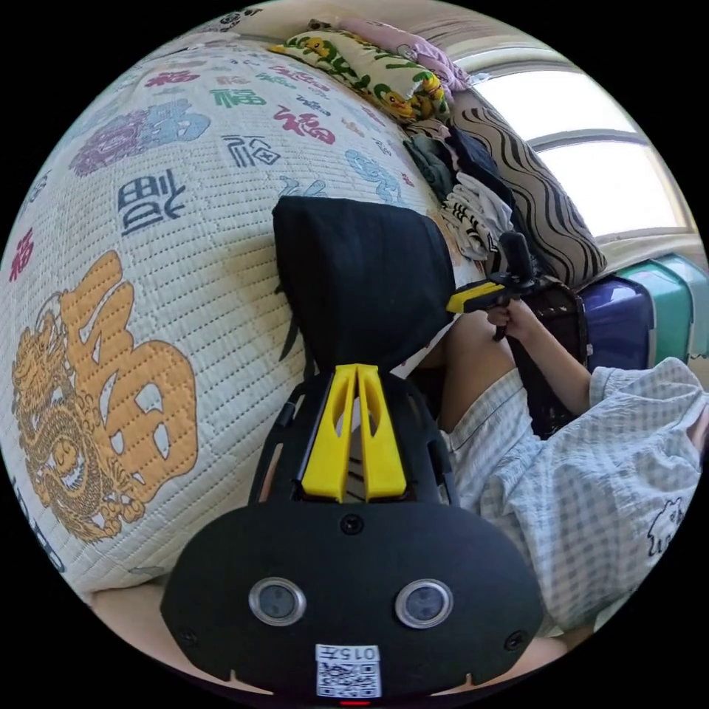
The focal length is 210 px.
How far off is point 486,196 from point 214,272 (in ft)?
2.05

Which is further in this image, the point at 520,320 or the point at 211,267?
the point at 520,320

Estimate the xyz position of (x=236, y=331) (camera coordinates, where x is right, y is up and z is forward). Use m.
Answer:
(-0.082, 0.020, 0.127)

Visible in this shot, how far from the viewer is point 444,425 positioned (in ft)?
1.18

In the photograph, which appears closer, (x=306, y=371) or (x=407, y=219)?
(x=306, y=371)

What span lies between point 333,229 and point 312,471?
0.15m

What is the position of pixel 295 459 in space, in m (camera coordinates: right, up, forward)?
(-0.022, -0.035, 0.068)

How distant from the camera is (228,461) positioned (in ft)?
0.36

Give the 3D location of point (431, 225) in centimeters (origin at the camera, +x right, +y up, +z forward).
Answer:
(10.5, 19.0, 24.3)

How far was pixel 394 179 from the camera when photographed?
310mm

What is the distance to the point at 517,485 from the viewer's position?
202 mm

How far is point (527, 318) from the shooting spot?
0.29 m

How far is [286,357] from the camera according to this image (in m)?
0.15

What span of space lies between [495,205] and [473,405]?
51.3 cm

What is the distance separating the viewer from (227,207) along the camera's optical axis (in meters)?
0.12

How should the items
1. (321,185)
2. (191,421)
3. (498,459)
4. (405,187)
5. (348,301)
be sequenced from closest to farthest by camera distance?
(191,421)
(348,301)
(321,185)
(498,459)
(405,187)

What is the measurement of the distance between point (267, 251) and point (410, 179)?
467 millimetres

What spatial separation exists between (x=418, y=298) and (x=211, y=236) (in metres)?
0.19

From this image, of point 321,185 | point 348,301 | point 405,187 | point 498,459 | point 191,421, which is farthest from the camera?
point 405,187

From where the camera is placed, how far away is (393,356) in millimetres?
202

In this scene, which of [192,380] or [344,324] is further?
[344,324]

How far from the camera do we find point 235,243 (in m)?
0.13

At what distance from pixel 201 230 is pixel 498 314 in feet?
1.34
